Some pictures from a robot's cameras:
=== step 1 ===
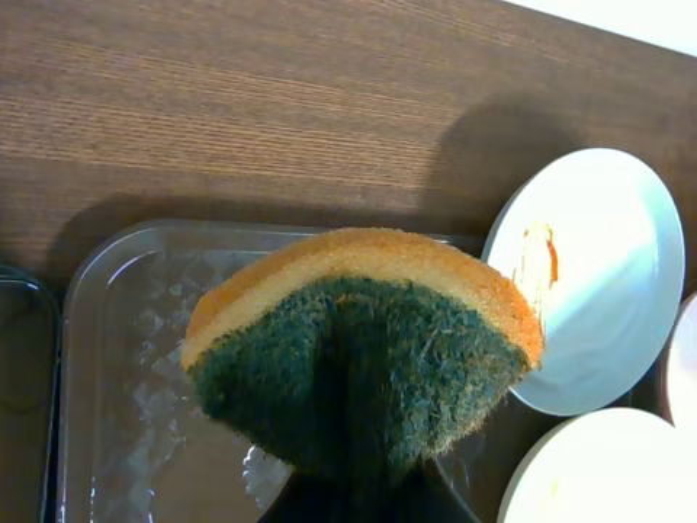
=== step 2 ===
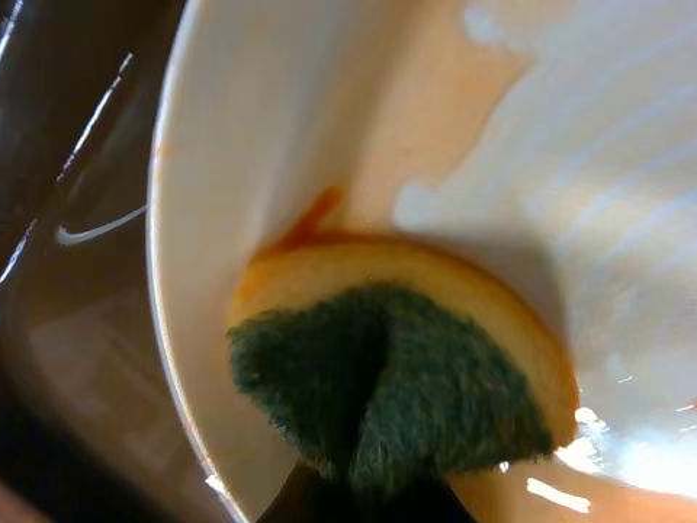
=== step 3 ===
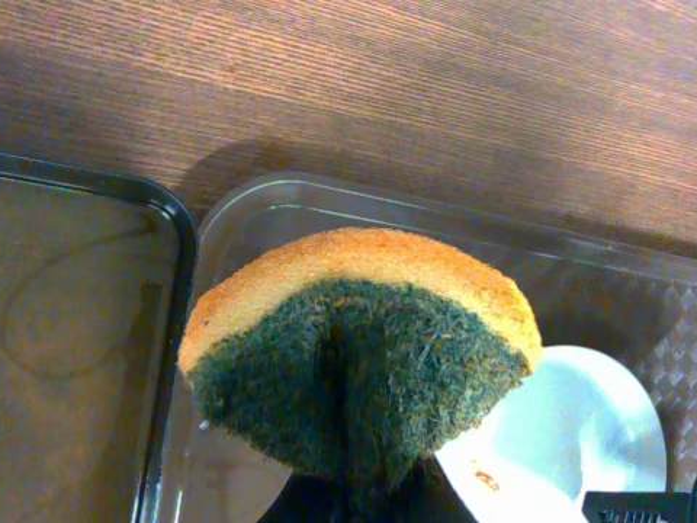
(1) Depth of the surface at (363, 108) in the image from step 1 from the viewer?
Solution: Roughly 12.1 in.
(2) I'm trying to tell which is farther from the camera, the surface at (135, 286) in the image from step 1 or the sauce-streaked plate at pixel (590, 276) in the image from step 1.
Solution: The sauce-streaked plate at pixel (590, 276) in the image from step 1.
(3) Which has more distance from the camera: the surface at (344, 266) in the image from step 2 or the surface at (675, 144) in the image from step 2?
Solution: The surface at (344, 266) in the image from step 2.
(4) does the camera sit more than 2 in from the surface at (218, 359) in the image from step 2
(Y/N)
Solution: Y.
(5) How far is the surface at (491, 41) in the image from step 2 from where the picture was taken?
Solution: Roughly 2.6 in.
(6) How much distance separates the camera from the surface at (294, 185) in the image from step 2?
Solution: Roughly 3.2 in.
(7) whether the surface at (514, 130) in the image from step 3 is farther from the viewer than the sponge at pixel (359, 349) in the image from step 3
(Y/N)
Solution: Y.
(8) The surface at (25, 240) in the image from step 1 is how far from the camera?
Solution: Roughly 9.4 in.
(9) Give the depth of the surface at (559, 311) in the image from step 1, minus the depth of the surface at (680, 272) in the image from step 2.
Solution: 10.9 in.
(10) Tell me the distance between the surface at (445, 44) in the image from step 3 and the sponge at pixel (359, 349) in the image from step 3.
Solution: Roughly 9.4 in.
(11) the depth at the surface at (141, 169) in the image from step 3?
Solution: Roughly 8.7 in.
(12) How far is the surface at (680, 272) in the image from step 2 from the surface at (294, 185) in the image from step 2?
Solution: Roughly 2.5 in.
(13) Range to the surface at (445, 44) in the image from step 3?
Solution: Roughly 10.3 in.
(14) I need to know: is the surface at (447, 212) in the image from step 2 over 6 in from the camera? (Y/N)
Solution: N.
